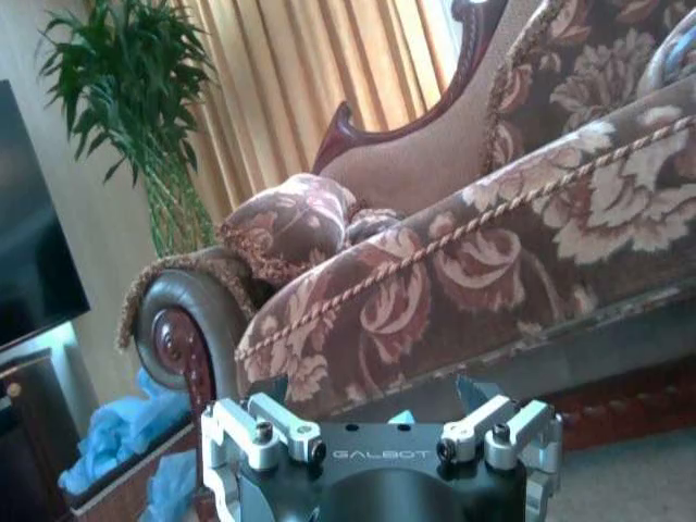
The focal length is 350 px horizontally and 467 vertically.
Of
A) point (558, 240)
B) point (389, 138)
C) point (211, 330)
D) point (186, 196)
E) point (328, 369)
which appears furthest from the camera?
point (186, 196)

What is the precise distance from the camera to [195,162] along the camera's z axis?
200.9 cm

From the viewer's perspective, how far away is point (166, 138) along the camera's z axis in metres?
1.79

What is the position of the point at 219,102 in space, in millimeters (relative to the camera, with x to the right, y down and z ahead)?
(-910, -848, 2412)

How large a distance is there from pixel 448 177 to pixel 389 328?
85.6cm

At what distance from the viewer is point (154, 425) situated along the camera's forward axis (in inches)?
53.05

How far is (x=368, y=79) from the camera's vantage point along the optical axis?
6.918ft

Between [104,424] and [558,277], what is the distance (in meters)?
1.60

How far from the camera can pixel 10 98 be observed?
1859mm

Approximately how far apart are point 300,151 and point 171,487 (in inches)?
63.43

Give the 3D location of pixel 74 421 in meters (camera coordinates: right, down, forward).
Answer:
(-1.517, 0.632, 1.912)

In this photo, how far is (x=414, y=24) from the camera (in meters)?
1.93

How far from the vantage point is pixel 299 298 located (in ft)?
2.40

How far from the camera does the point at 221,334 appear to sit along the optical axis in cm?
86.0

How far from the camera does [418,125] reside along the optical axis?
4.933ft

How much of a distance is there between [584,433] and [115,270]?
2.52 metres

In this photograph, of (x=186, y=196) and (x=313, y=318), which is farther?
(x=186, y=196)

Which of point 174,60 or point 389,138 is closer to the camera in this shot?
point 389,138

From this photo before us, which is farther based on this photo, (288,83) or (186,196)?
(288,83)

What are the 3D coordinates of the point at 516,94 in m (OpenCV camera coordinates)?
(0.503, -0.398, 1.074)

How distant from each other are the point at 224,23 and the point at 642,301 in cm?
255.9

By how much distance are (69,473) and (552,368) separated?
1.53m

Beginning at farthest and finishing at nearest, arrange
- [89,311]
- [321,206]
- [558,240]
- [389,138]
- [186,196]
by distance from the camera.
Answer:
[89,311] → [186,196] → [389,138] → [321,206] → [558,240]
